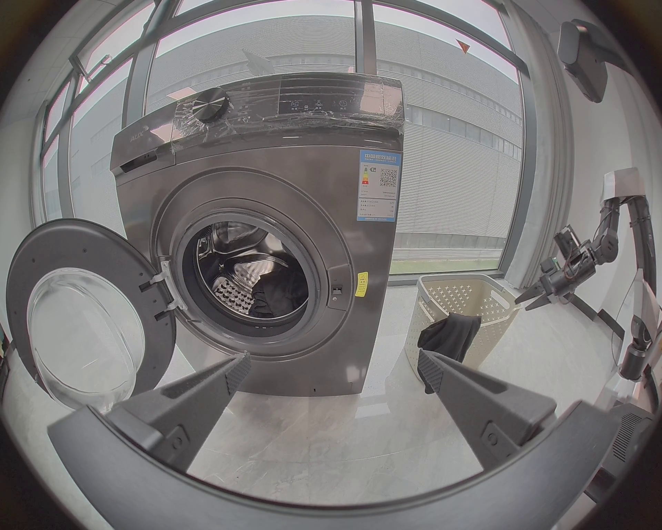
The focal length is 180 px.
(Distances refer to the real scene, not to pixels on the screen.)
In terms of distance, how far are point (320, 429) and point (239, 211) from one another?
2.114 ft

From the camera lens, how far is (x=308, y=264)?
31.9 centimetres

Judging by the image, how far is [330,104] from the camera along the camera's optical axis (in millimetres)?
199

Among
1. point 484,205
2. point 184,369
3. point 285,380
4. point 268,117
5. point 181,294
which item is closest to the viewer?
point 268,117

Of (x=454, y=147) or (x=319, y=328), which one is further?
(x=454, y=147)

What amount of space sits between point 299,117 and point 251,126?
0.236 ft

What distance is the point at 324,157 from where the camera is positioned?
238 millimetres

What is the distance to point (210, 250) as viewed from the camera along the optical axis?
1.957 feet

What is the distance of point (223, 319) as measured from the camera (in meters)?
0.411

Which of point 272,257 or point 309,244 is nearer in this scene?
point 309,244

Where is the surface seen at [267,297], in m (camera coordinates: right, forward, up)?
(-0.177, 0.484, -0.095)

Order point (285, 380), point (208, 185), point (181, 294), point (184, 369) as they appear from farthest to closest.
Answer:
point (184, 369) > point (285, 380) > point (181, 294) > point (208, 185)

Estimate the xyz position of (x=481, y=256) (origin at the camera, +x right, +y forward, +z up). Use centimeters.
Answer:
(133.3, 128.2, 7.2)

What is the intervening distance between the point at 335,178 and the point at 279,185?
88 mm

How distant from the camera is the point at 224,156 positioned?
0.226 metres

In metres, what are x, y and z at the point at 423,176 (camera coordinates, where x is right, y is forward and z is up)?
(0.591, 0.987, 0.560)

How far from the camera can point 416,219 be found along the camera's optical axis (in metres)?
1.109

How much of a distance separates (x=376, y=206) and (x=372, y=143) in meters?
0.099

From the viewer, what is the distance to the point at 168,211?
26.1 centimetres

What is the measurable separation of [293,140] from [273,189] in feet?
0.266

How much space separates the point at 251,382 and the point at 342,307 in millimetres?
427

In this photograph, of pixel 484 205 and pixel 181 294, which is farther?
pixel 484 205

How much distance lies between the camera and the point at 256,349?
0.422m
